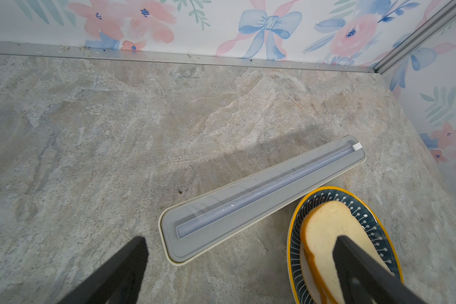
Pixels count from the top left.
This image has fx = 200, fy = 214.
Q: How much should the hand move in the plane normal to the approach direction to point right at the plate at [305, 291]?
[1] right 82 millimeters / down 197 millimeters [2] left 82 millimeters / up 197 millimeters [3] right 82 millimeters / up 197 millimeters [4] left 82 millimeters / down 197 millimeters
A: [1] right 82 millimeters / down 197 millimeters
Q: The plate at [305, 291] — how far ahead of the fingertips along the approach axis?
[1] 44 millimeters [2] 76 millimeters
A: [2] 76 millimeters
